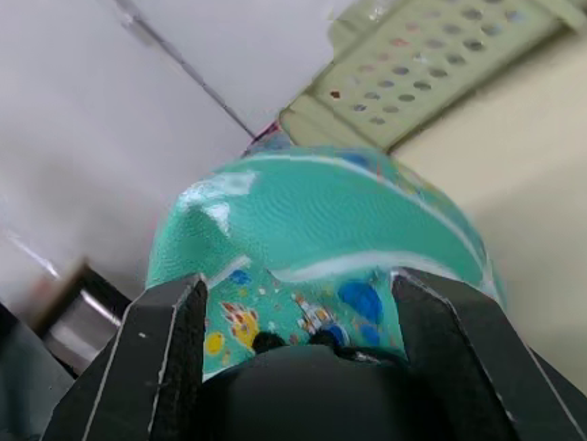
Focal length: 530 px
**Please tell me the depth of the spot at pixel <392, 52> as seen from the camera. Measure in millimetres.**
488mm

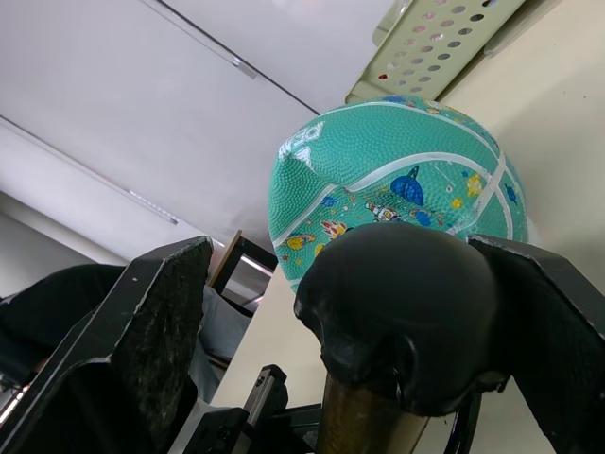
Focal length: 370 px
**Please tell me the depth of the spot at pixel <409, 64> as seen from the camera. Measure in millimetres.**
476mm

